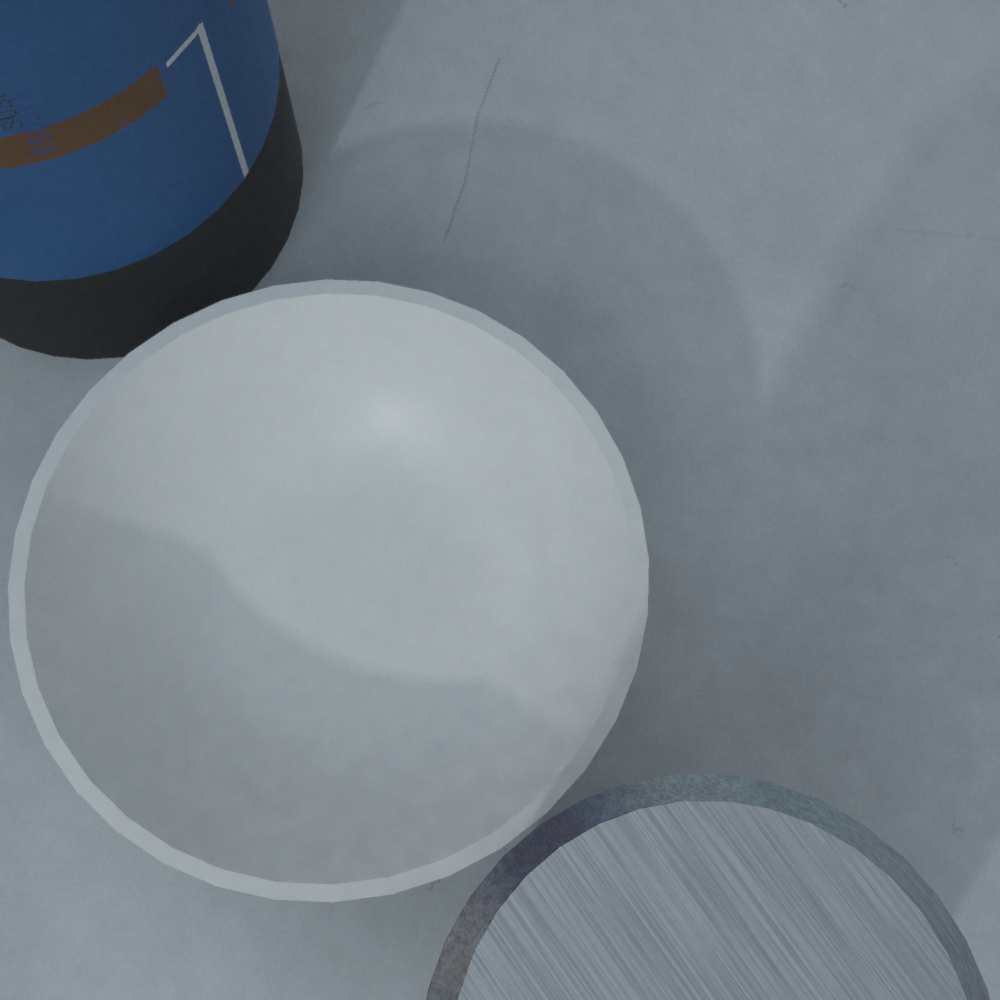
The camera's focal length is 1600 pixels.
larger camera distance the point at x=544, y=71 or the point at x=289, y=292: The point at x=544, y=71
3D dist the point at x=544, y=71 to the bowl near x=328, y=590: 13.1cm
distance from camera to the bowl near x=328, y=590: 32.5cm
the point at x=178, y=707 range from camera: 31.5cm
measured depth of the point at x=238, y=645: 32.2cm
the point at x=238, y=645 distance from the point at x=178, y=707: 1.7cm
the point at x=485, y=815 range from camera: 29.3cm
